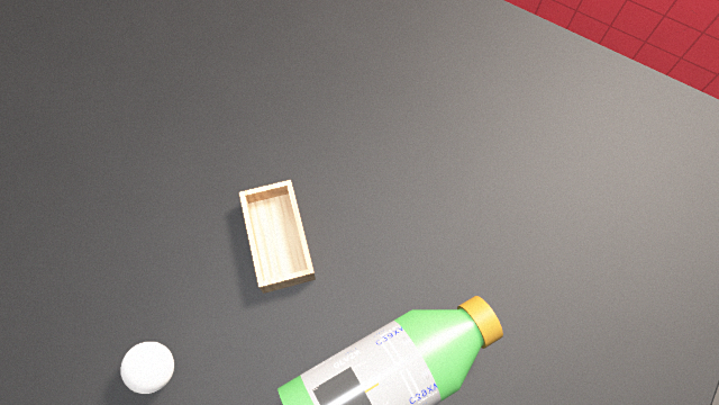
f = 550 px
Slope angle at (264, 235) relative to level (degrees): 0
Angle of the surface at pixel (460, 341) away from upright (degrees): 59
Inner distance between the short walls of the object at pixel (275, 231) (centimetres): 6.4
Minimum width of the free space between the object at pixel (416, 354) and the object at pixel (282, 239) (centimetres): 5.5
